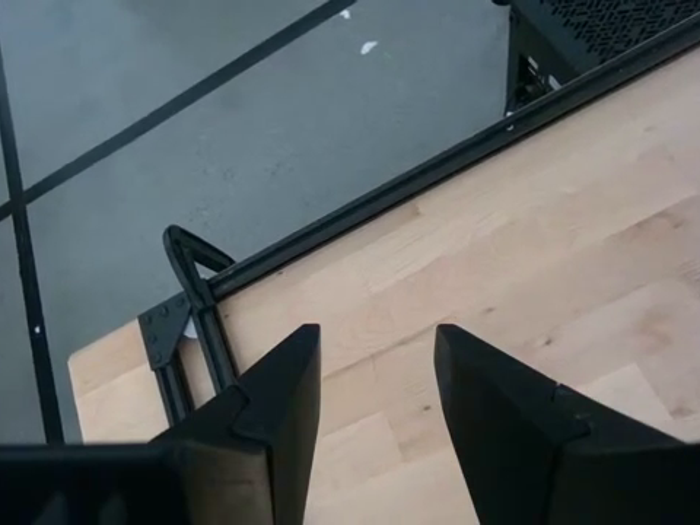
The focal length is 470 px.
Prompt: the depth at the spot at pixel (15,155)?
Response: About 196 centimetres

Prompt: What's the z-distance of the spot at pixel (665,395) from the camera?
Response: About 35 centimetres

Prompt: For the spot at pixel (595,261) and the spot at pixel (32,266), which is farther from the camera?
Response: The spot at pixel (32,266)

